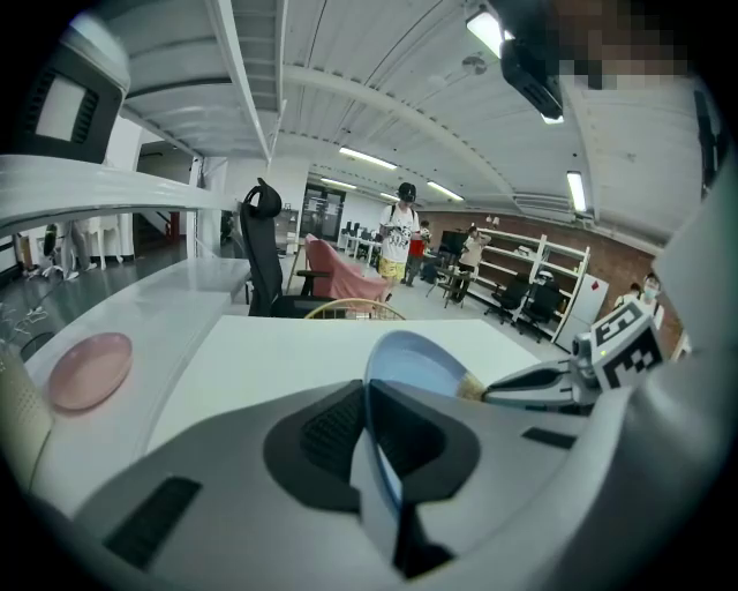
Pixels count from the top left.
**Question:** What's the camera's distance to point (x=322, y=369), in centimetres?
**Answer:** 26.0cm

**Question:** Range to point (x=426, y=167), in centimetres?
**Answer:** 346.6cm

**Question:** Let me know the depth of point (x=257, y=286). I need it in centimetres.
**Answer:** 70.4cm

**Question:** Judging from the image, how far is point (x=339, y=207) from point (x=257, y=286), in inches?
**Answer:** 188.4in

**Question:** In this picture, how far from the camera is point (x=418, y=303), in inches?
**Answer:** 120.7in

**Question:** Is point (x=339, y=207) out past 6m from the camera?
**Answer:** no

